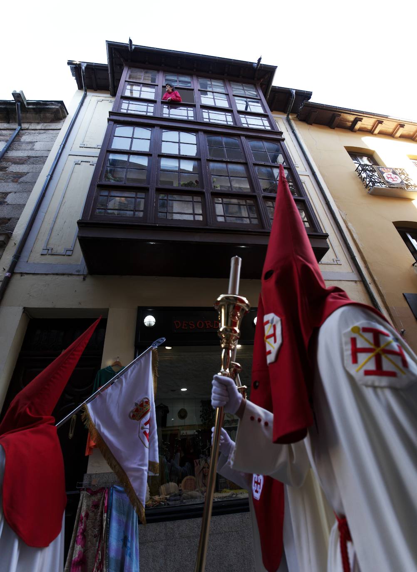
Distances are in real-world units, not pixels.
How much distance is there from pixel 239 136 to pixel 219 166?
1495mm

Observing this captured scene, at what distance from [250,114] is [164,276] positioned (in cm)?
593

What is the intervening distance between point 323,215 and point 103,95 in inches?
320

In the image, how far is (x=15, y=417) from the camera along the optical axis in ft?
7.25

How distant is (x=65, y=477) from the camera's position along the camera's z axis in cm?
400

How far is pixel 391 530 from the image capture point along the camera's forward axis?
900 millimetres

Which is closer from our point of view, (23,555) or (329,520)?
(329,520)

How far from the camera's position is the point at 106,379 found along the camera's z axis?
427cm

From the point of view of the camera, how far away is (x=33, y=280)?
5.24m

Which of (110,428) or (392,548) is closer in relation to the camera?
(392,548)

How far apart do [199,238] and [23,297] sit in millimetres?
3229

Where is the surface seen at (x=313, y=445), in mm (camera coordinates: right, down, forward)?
(474, 717, 1302)

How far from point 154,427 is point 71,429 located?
1026mm

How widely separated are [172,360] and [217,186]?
3715 mm

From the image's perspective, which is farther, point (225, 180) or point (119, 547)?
point (225, 180)

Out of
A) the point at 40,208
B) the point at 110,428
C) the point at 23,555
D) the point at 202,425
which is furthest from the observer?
the point at 40,208

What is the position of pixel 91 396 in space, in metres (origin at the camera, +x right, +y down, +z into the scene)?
(-1.14, 1.09, 2.83)

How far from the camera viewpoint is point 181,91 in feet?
28.3

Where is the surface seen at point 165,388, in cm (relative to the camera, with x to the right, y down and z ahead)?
(-82, 196, 554)

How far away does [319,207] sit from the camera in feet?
26.0

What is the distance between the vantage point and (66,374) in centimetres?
254

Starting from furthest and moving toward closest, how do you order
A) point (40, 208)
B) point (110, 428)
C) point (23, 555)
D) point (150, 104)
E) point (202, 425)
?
1. point (150, 104)
2. point (40, 208)
3. point (202, 425)
4. point (110, 428)
5. point (23, 555)

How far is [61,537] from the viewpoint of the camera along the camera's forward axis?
2146mm
